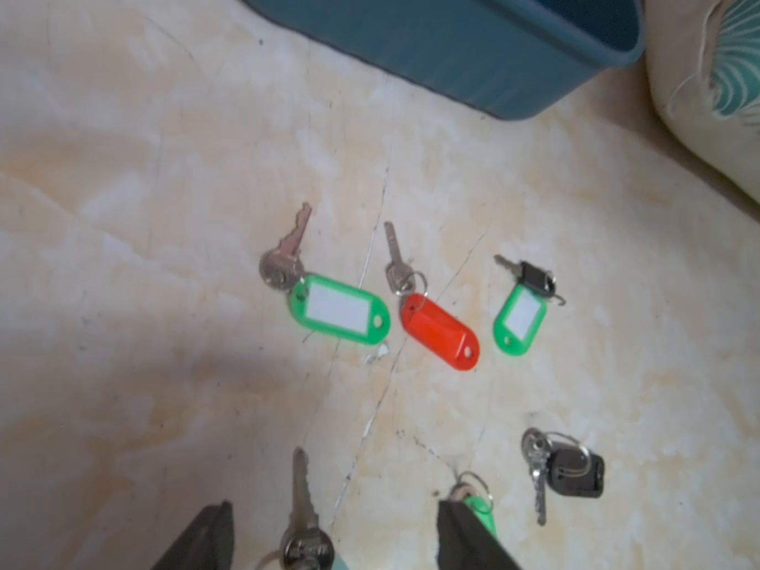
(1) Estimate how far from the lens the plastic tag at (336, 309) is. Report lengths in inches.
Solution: I'd estimate 6.4 inches.
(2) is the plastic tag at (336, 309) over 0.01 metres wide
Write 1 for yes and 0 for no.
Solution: 1
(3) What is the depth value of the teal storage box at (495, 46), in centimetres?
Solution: Maybe 18.6 centimetres.
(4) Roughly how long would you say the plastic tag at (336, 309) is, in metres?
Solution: Best guess, 0.048 metres.
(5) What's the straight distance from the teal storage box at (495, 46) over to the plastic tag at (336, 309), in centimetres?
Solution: My estimate is 14.8 centimetres.
